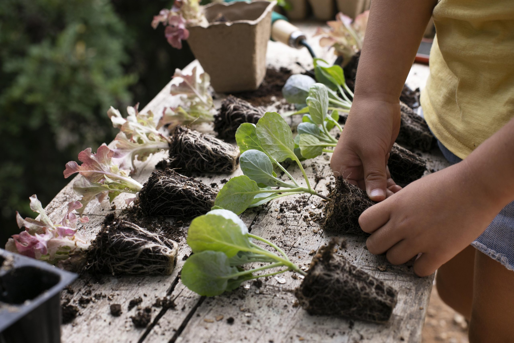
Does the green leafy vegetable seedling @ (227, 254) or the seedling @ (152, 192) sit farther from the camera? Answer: the seedling
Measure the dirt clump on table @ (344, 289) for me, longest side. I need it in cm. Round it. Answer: 5 centimetres
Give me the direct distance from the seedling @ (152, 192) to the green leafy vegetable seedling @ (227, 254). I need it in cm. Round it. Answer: 9 centimetres
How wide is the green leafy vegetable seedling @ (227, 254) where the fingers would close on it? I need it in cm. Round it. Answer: 5 centimetres
